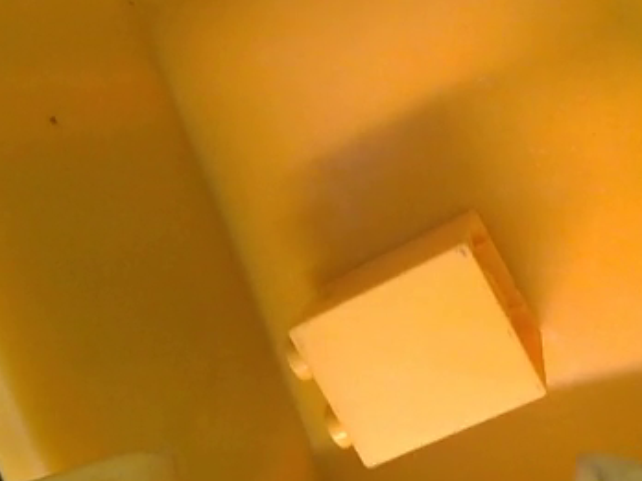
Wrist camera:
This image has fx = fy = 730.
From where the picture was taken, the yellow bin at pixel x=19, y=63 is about 12 centimeters away.
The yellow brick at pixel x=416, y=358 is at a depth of 13 centimeters.
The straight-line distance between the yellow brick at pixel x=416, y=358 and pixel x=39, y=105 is 8 centimeters.
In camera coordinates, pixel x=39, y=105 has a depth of 12 centimeters.
